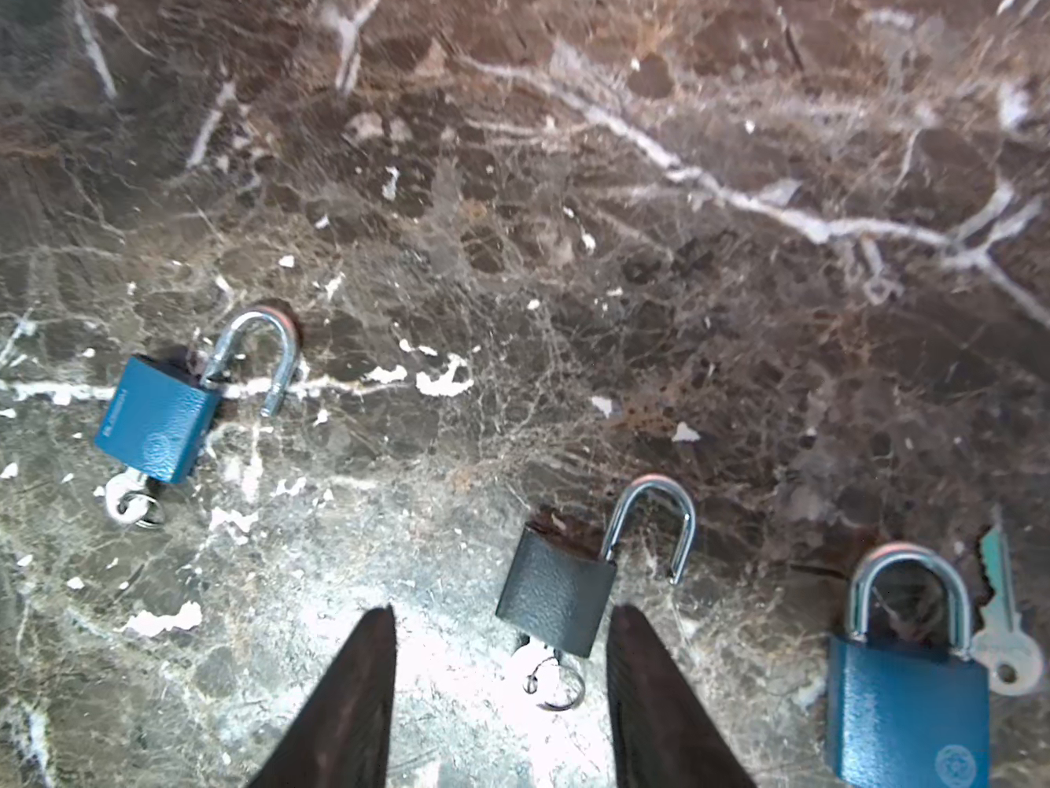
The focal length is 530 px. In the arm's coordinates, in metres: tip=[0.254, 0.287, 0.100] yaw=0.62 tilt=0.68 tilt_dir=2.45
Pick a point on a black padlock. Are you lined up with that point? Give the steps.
Black padlock: at (558, 586)
Spot straight below the gripper: (539, 548)
Gap right in the image ≈ 0.005 m
Gap up in the image ≈ -0.011 m
Image right, in the arm's axes = (cos(yaw), sin(yaw)) = (cos(0.62), sin(0.62)) = (0.814, 0.581)
Image up, in the arm's axes = (-sin(yaw), cos(yaw)) = (-0.581, 0.814)
Move = gap right * image right + gap up * image up = 0.005 * (0.814, 0.581) + (-0.011) * (-0.581, 0.814) = (0.010, -0.006) m
Target = tip + move = (0.254, 0.287) + (0.010, -0.006) = (0.264, 0.281) m
Length of the move = sqrt(0.010^2 + (-0.006)^2) = 0.012 m
Lined up (within 0.02 m)? 0.012 < 0.02, so yes
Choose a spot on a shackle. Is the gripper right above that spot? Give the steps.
Shackle: at (652, 481)
Spot straight below the gripper: (539, 548)
Gap right in the image ≈ 0.036 m
Gap up in the image ≈ 0.019 m
Image right, in the arm's axes = (cos(yaw), sin(yaw)) = (cos(0.62), sin(0.62)) = (0.814, 0.581)
Image up, in the arm's axes = (-sin(yaw), cos(yaw)) = (-0.581, 0.814)
Move = gap right * image right + gap up * image up = 0.036 * (0.814, 0.581) + 0.019 * (-0.581, 0.814) = (0.018, 0.036) m
Target = tip + move = (0.254, 0.287) + (0.018, 0.036) = (0.272, 0.323) m
Length of the move = sqrt(0.018^2 + 0.036^2) = 0.040 m
Lined up (within 0.02 m)? 0.040 >= 0.02, so no
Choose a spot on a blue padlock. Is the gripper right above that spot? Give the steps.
Blue padlock: at (908, 701)
Spot straight below the gripper: (539, 548)
Gap right in the image ≈ 0.100 m
Gap up in the image ≈ -0.034 m
Image right, in the arm's axes = (cos(yaw), sin(yaw)) = (cos(0.62), sin(0.62)) = (0.814, 0.581)
Image up, in the arm's axes = (-sin(yaw), cos(yaw)) = (-0.581, 0.814)
Move = gap right * image right + gap up * image up = 0.100 * (0.814, 0.581) + (-0.034) * (-0.581, 0.814) = (0.101, 0.030) m
Target = tip + move = (0.254, 0.287) + (0.101, 0.030) = (0.355, 0.317) m
Length of the move = sqrt(0.101^2 + 0.030^2) = 0.105 m
Lined up (within 0.02 m)? 0.105 >= 0.02, so no
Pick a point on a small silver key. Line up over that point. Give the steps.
Small silver key: at (1003, 648)
Spot straight below the gripper: (539, 548)
Gap right in the image ≈ 0.132 m
Gap up in the image ≈ -0.024 m
Image right, in the arm's axes = (cos(yaw), sin(yaw)) = (cos(0.62), sin(0.62)) = (0.814, 0.581)
Image up, in the arm's axes = (-sin(yaw), cos(yaw)) = (-0.581, 0.814)
Move = gap right * image right + gap up * image up = 0.132 * (0.814, 0.581) + (-0.024) * (-0.581, 0.814) = (0.121, 0.057) m
Target = tip + move = (0.254, 0.287) + (0.121, 0.057) = (0.375, 0.344) m
Length of the move = sqrt(0.121^2 + 0.057^2) = 0.134 m
Already lined up (within 0.02 m)? 0.134 >= 0.02, so no
